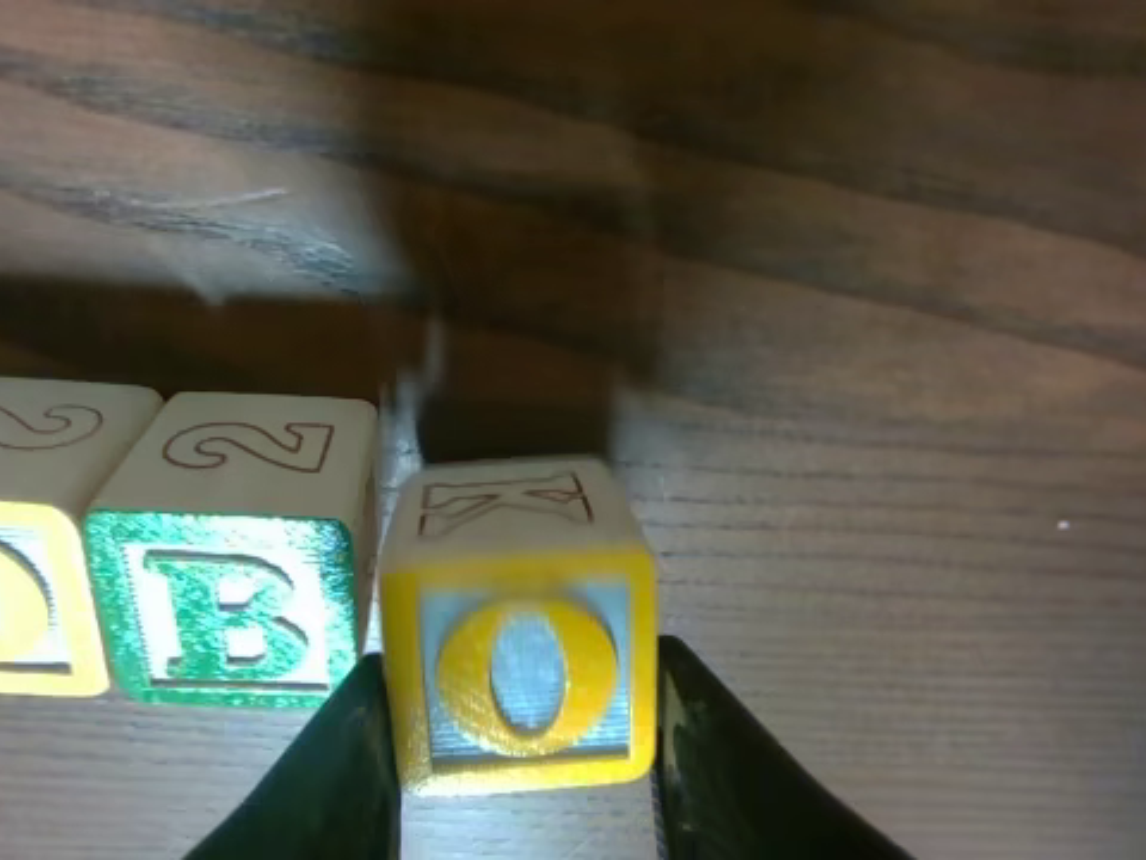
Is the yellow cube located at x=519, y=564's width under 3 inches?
Yep
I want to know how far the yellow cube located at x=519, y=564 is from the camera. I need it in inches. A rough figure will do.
About 3 inches
